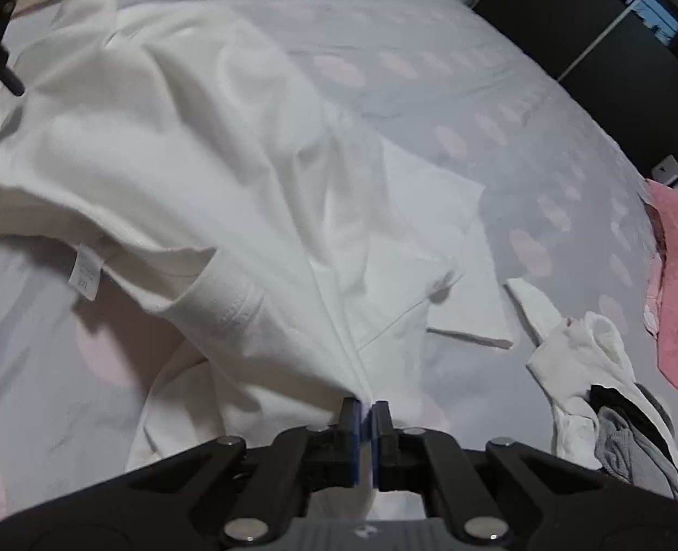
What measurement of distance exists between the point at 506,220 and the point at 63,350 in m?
0.431

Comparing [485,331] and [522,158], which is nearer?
[485,331]

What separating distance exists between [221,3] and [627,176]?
106.8cm

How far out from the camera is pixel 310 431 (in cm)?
9.4

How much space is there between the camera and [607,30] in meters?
1.319

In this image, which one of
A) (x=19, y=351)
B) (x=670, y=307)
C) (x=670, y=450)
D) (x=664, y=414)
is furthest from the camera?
(x=670, y=307)

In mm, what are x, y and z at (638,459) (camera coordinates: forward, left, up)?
(247, -253, -150)

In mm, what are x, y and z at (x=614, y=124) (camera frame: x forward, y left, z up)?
(1493, -1275, 752)

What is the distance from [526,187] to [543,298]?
0.663 feet

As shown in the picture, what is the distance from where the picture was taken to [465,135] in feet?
1.652

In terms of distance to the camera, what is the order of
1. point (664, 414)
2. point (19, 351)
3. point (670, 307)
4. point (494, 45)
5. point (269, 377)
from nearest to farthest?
point (269, 377) → point (19, 351) → point (664, 414) → point (670, 307) → point (494, 45)

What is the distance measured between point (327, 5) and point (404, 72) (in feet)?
0.689

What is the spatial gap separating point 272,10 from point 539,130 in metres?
0.528

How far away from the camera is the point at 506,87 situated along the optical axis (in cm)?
74.1

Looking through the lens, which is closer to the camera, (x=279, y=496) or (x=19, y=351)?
(x=279, y=496)

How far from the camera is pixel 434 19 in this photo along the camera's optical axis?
2.694 feet

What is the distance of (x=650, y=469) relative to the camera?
0.775 feet

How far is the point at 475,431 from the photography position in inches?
10.45

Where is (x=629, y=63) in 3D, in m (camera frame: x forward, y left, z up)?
(1.327, -1.306, 1.034)

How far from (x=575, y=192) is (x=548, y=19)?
5.053 ft

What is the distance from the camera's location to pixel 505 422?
0.282 metres

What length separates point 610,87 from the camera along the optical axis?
1.439 metres

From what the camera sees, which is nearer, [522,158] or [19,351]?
[19,351]
